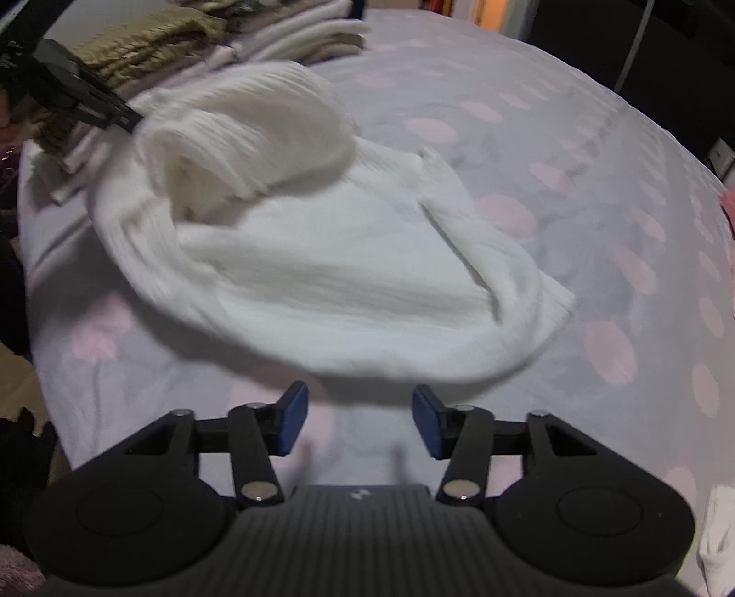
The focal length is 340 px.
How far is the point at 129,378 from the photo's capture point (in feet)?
0.69

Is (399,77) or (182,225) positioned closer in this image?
(182,225)

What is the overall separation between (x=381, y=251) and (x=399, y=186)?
90 millimetres

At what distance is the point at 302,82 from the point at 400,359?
240 millimetres

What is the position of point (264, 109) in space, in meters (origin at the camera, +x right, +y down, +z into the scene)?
(-0.082, -0.161, 0.240)

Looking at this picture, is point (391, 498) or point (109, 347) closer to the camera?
point (391, 498)

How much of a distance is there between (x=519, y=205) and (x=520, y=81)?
0.57 meters

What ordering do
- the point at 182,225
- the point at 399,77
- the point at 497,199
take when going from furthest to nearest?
1. the point at 399,77
2. the point at 497,199
3. the point at 182,225

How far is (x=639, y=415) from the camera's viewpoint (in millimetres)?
217

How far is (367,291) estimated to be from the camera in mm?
252

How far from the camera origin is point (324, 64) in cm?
53.8

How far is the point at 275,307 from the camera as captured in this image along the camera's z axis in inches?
9.50

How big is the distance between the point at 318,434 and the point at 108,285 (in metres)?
0.23

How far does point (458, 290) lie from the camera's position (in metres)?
0.26

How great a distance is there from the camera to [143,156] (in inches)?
8.27

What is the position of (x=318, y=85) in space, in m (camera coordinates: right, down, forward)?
(-0.040, -0.196, 0.257)

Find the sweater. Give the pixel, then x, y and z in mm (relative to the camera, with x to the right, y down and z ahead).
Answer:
(345,275), at (-14, -23, 253)

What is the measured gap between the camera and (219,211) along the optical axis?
27.8cm
